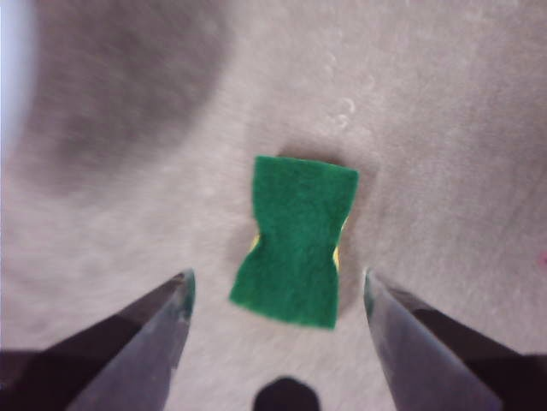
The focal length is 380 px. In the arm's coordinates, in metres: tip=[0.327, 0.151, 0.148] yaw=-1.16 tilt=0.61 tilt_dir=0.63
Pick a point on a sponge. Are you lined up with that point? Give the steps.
Sponge: at (297, 240)
Going straight down, the gripper lands at: (303, 284)
Gap right in the image: about -0.004 m
Gap up in the image: about 0.027 m
Image right, in the arm's axes = (cos(yaw), sin(yaw)) = (cos(-1.16), sin(-1.16)) = (0.399, -0.917)
Image up, in the arm's axes = (-sin(yaw), cos(yaw)) = (0.917, 0.399)
Move = gap right * image right + gap up * image up = -0.004 * (0.399, -0.917) + 0.027 * (0.917, 0.399) = (0.023, 0.014) m
Goal = tip + move = (0.327, 0.151) + (0.023, 0.014) = (0.350, 0.165) m
Distance to move = sqrt(0.023^2 + 0.014^2) = 0.027 m
Lined up (within 0.02 m)? 0.027 >= 0.02, so no
